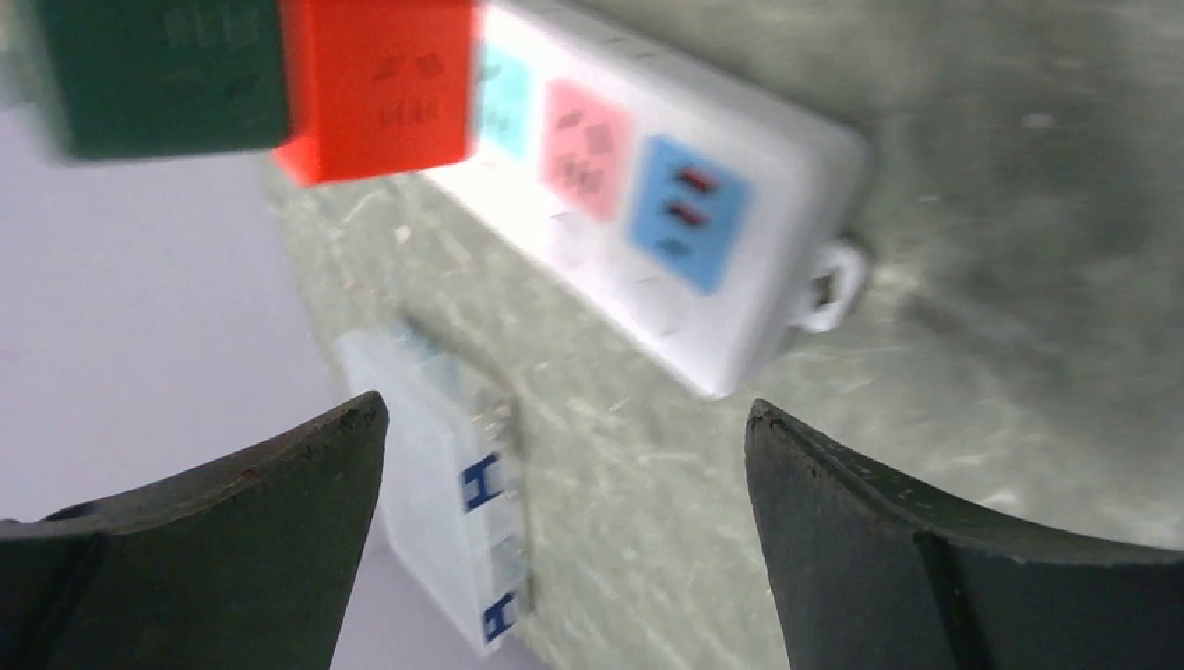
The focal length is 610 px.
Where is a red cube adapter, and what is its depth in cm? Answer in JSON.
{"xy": [376, 52], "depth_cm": 17.8}
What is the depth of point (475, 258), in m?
0.31
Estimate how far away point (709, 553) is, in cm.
25.6
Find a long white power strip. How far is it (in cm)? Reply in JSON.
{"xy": [668, 184], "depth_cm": 16.1}
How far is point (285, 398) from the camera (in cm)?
59.3
